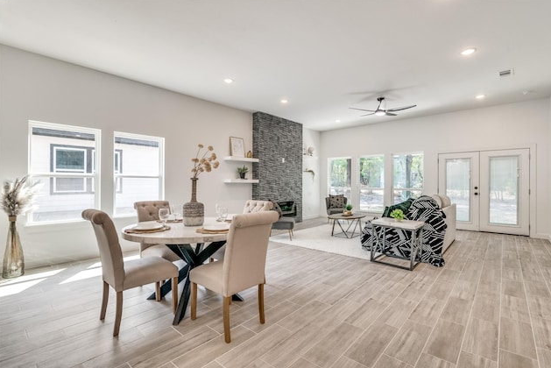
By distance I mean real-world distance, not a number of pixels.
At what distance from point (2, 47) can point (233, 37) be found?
302 cm

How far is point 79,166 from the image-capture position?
13.3 feet

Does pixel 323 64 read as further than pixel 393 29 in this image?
Yes

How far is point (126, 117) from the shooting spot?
4.44 meters

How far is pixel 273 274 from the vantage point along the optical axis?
337 cm

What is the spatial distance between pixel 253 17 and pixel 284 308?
2.99 meters

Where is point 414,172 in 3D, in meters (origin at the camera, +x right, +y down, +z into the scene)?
(3.88, -0.33, 7.15)

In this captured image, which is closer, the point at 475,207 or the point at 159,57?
the point at 159,57

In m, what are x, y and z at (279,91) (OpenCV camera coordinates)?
(0.07, -1.80, 5.04)

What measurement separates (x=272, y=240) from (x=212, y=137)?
8.58ft

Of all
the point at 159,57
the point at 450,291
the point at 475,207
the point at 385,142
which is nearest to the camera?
the point at 450,291

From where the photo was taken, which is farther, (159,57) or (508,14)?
(159,57)

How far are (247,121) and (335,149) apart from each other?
137 inches

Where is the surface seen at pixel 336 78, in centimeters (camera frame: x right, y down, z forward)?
(104, -179, 436)

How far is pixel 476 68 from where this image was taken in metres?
3.94

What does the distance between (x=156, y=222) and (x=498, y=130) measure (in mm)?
7321

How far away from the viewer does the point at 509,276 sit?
10.7 ft

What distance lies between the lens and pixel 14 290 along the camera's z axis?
9.36 ft

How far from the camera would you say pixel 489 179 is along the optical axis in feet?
19.8

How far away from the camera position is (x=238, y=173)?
634 centimetres

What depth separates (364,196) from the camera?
8.09 meters

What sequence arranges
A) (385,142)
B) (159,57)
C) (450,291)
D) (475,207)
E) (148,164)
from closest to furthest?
(450,291)
(159,57)
(148,164)
(475,207)
(385,142)

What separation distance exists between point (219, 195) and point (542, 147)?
705cm
